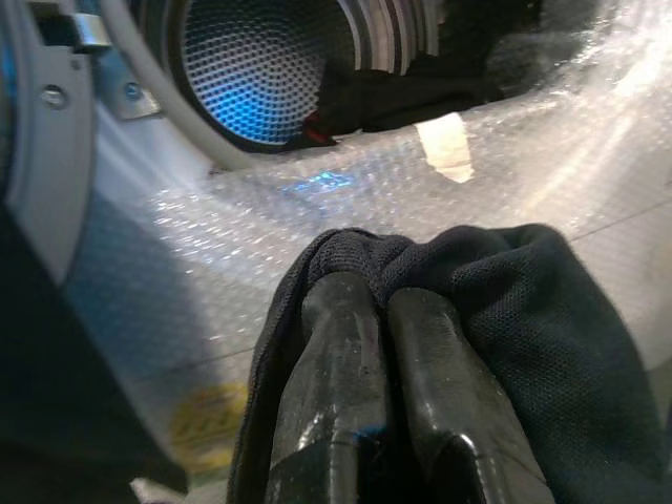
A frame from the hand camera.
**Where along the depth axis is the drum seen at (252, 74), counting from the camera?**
The drum seen at (252, 74) sits about 689 millimetres away.

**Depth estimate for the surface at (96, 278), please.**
The camera is 244 millimetres from the surface at (96, 278).

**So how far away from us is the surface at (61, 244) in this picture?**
Its depth is about 225 millimetres.

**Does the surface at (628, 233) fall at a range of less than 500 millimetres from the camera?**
yes

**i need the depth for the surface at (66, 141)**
I'd say 223 millimetres.

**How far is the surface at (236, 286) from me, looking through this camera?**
The depth is 262 millimetres.

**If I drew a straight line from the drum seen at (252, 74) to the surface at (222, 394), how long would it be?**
The distance is about 565 millimetres.

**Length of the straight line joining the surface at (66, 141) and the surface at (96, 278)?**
My estimate is 77 millimetres.

